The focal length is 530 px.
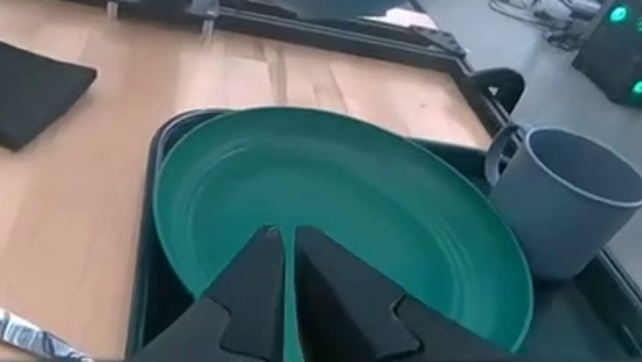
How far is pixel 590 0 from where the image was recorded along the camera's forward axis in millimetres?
4023

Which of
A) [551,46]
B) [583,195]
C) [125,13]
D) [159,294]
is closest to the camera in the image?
[159,294]

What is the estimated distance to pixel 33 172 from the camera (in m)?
0.345

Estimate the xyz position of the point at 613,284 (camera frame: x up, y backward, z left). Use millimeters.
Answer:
(-75, -419, -210)

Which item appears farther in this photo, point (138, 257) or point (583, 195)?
point (583, 195)

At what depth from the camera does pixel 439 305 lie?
366 millimetres

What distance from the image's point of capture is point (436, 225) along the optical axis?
42.1cm

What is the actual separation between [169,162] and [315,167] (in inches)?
5.14

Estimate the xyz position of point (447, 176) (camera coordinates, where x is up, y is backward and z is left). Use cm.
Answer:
(0.4, -43.9, -9.8)

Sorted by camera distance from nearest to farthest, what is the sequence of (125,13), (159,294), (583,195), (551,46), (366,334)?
1. (366,334)
2. (159,294)
3. (583,195)
4. (125,13)
5. (551,46)

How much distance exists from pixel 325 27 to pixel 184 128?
302 mm

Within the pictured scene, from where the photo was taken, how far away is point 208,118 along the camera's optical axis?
1.417ft

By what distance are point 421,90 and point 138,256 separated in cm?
42.9

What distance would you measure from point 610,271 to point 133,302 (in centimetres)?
34.6

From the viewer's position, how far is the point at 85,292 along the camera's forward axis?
29.2 centimetres

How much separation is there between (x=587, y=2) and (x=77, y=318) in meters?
4.399

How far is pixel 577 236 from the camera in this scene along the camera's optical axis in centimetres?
39.3

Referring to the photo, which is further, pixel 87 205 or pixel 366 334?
pixel 87 205

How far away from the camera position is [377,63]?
65.8cm

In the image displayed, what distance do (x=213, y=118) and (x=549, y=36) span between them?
13.236ft

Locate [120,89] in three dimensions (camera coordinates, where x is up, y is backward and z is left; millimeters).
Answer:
(82, -452, 180)

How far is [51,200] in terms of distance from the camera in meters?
0.332

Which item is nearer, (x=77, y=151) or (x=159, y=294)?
(x=159, y=294)
